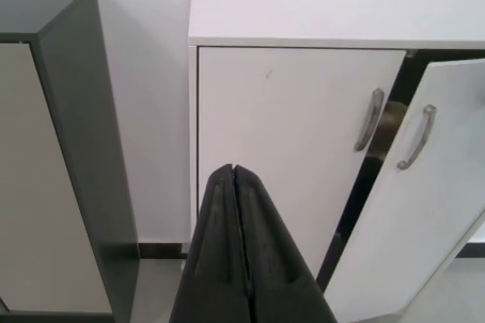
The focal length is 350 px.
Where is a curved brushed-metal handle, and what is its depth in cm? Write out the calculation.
Location: (371, 123)
Edge pixels: (360, 151), (381, 90)
Size in pixels = √((381 − 360)² + (151 − 90)²) = 65 px
Real size ≈ 7.8 cm
Depth = focal length × real size / size in pixels = 350 × 7.8 / 65 = 42.0 cm
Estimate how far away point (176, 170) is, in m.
0.76
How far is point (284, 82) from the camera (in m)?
0.39
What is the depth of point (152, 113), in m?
0.68
